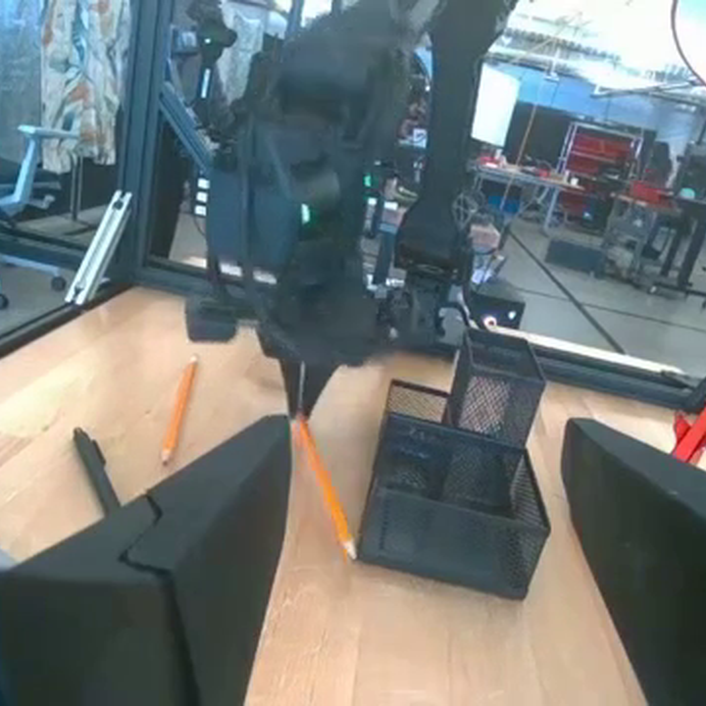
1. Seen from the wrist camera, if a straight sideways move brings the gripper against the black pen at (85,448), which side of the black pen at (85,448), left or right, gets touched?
Right
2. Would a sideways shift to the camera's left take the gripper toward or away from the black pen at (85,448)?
Toward
